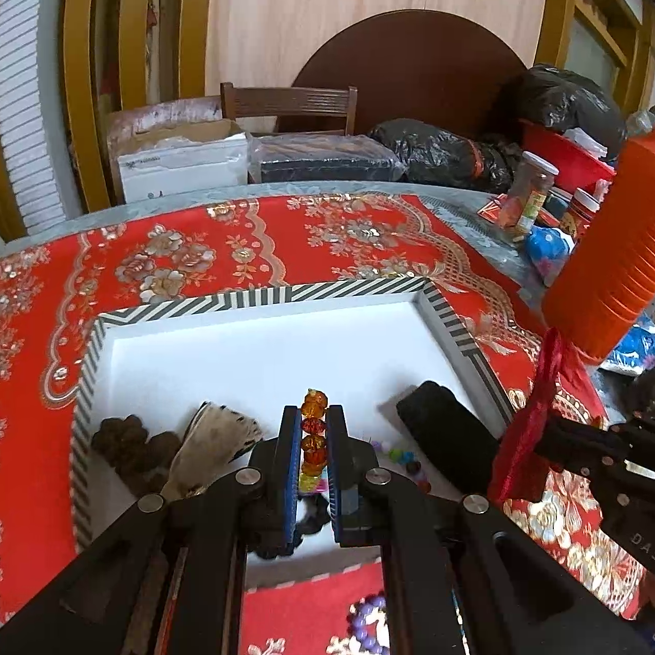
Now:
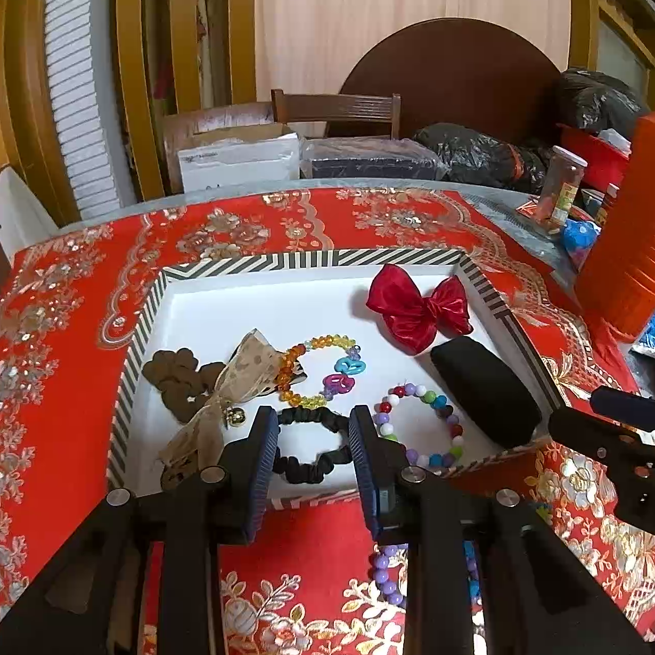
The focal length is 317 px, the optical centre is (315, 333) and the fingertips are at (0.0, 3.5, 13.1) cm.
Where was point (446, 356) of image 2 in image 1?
[411, 405]
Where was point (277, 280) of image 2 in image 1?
[225, 319]
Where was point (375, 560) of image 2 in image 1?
[353, 620]
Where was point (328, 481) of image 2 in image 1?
[298, 553]
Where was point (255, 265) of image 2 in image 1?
[199, 307]
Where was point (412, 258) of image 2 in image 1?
[372, 288]
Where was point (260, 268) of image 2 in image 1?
[205, 309]
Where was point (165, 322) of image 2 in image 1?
[107, 380]
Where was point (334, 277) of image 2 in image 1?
[287, 313]
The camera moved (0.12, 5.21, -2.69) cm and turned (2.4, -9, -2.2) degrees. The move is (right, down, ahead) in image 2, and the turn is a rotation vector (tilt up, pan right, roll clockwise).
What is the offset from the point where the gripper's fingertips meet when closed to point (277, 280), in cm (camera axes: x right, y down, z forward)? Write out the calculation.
Match in image 1: (225, 319)
Lens distortion: small
With the camera's turn undone = (225, 319) rotated by (-2.4, 9, 2.2) degrees = (277, 330)
Parallax in y = 330 − 280 = 50 px
Pixels from centre = 330 − 333 = -3 px
Depth = (focal length × move down − pixels from centre × move ahead) / parallax = (317 × 5.21 − (-3) × (-2.69)) / 50 = (1651.57 − 8.07) / 50 = 1643.5 / 50 = 32.9 cm
Right of the camera = (x − centre x) × depth / focal length = (277 − 315) × 32.9 / 317 = -3.9 cm
Down from the camera = (y − centre y) × depth / focal length = (280 − 333) × 32.9 / 317 = -5.5 cm
Offset = (right, down, depth) − fingertips = (-3.9, -5.5, 32.9) − (0.0, 3.5, 13.1) = (-3.9, -9.0, 19.8) cm
Is that point where the fingertips would close? no
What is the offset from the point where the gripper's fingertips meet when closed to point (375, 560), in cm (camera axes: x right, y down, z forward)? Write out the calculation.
Match in image 1: (353, 620)
Lens distortion: too large to triangulate
Estimated depth ≈ 15.1 cm
Right of the camera ≈ 3.6 cm
Down from the camera ≈ 13.5 cm
Offset = (right, down, depth) − fingertips = (3.6, 13.5, 15.1) − (0.0, 3.5, 13.1) = (3.6, 10.0, 2.0) cm
Is that point where the fingertips would close? no
